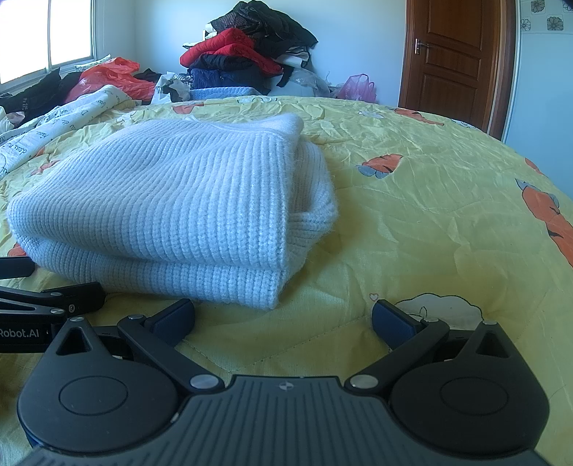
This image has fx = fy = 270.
**Relative to the camera, is the surface at 286,185 nearer than the surface at 344,101? Reply YES or NO.**
YES

**Answer this for the image: the surface at 177,161 closer to the camera than the surface at 190,61? Reply YES or NO.**
YES

**Compute the norm of the vector from the surface at 190,61 to the surface at 177,161.**
In the real scene, the surface at 190,61 and the surface at 177,161 are separated by 187.9 cm, point to point.

**Range to the surface at 359,196?**
The distance between the lens and the surface at 359,196 is 24.0 cm.

**Has the surface at 275,271 got more than 6 cm of space between it and the camera? Reply YES or NO.**
YES

